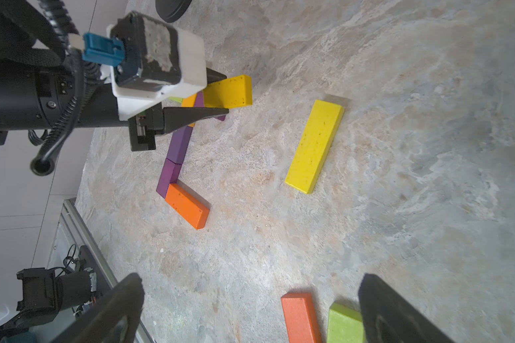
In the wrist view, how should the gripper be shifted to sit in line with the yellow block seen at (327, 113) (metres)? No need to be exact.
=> Right by 0.08 meters; up by 0.02 meters.
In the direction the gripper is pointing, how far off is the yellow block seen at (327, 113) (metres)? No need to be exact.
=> 0.16 meters.
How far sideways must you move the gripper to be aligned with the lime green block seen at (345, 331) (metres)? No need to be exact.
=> Right by 0.08 meters.
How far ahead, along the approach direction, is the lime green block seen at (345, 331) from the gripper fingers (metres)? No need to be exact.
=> 0.05 meters.
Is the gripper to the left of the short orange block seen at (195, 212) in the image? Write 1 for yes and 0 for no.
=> 0
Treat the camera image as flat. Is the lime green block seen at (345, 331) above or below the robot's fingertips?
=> Below.
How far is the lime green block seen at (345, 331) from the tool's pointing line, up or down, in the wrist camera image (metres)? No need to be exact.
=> Down by 0.13 meters.
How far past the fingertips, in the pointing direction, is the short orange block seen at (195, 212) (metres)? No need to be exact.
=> 0.20 meters.
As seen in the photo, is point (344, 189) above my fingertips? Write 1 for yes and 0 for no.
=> 1.
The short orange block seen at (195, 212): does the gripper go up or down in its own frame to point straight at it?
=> Down.
